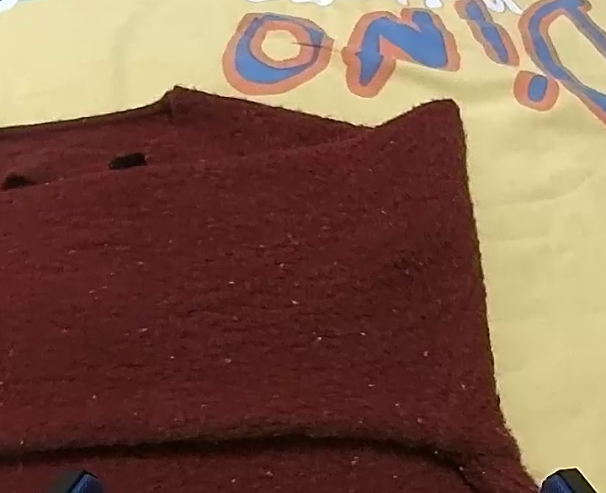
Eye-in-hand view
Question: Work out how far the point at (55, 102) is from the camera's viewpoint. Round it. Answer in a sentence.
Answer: Along the camera's viewing axis, the point at (55, 102) is 13 in out.

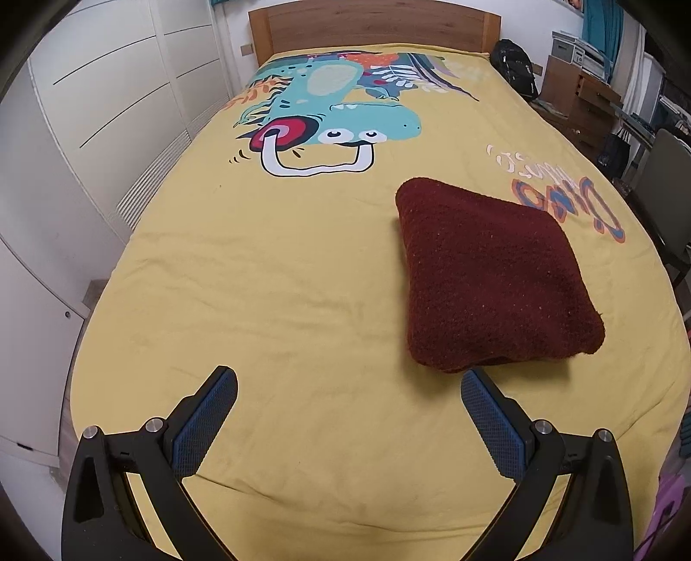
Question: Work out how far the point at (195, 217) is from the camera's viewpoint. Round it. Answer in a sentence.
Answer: Along the camera's viewing axis, the point at (195, 217) is 17 in out.

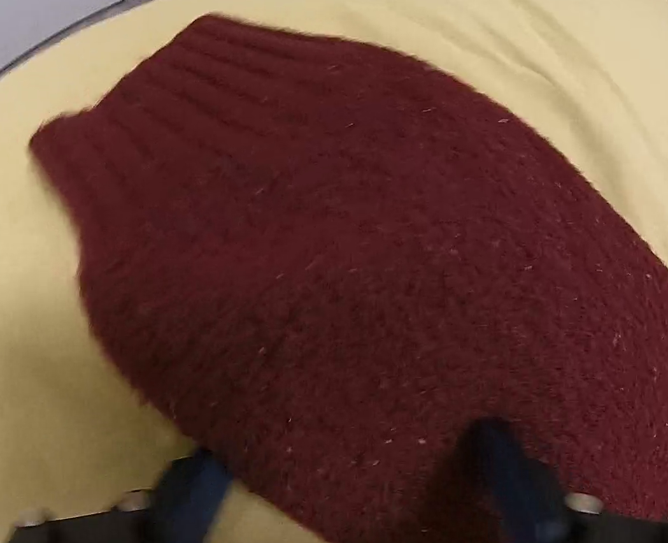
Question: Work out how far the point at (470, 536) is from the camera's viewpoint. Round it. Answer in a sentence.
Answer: Along the camera's viewing axis, the point at (470, 536) is 4 in out.

